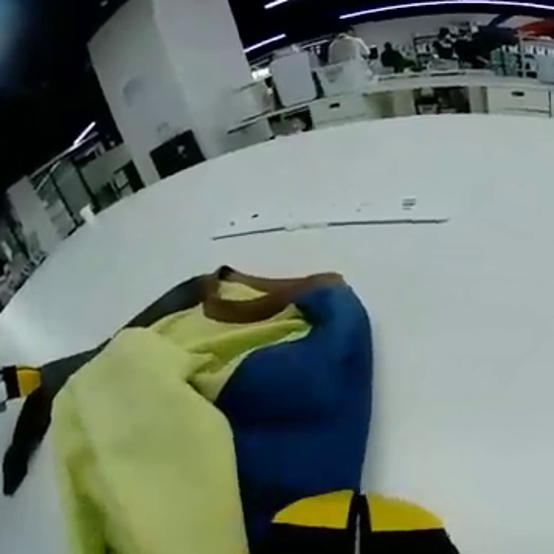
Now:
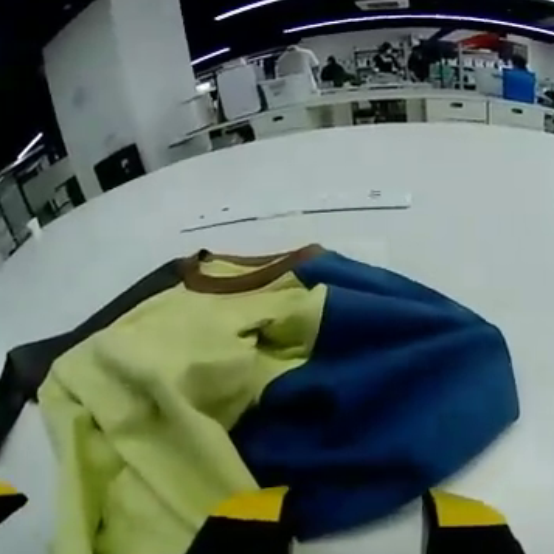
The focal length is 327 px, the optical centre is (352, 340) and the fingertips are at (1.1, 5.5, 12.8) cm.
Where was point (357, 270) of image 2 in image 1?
[354, 307]
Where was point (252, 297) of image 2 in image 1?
[255, 328]
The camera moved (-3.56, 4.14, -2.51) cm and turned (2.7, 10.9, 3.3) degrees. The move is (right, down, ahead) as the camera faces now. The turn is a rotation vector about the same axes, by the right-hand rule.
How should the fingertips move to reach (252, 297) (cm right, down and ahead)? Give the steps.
Same point in image 1: (255, 328)
Lens distortion: small
Corrected for the turn = (255, 328) rotated by (-2.7, -10.9, -3.3) degrees = (182, 351)
Shift in x = 182 − 252 = -70 px
Pixels from centre = 182 − 352 = -170 px
Depth = (focal length × move right − pixels from centre × move ahead) ÷ shift = (327 × (-3.56) − (-170) × (-2.51)) ÷ (-70) = (-1164.12 − 426.7) ÷ (-70) = -1590.82 ÷ (-70) = 22.7 cm
Right of the camera ≈ -7.3 cm
Down from the camera ≈ -3.1 cm
Offset = (right, down, depth) − fingertips = (-7.3, -3.1, 22.7) − (1.1, 5.5, 12.8) = (-8.4, -8.6, 9.9) cm
Between the fingers? no
